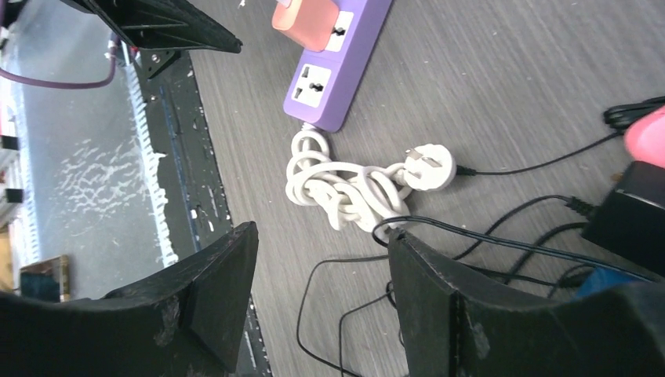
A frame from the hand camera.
### With 12 o'clock as straight ahead, which is closer to the direction of the black adapter for a viewer at the camera looking where it looks: 9 o'clock or 3 o'clock?
a) 9 o'clock
b) 3 o'clock
b

### In the camera image, which side of the black adapter, right or left, is the one farther from the gripper?
a) right
b) left
a

### For someone standing behind the camera and looking the same way, is the pink plug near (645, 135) to their right or left?
a) left
b) right
b

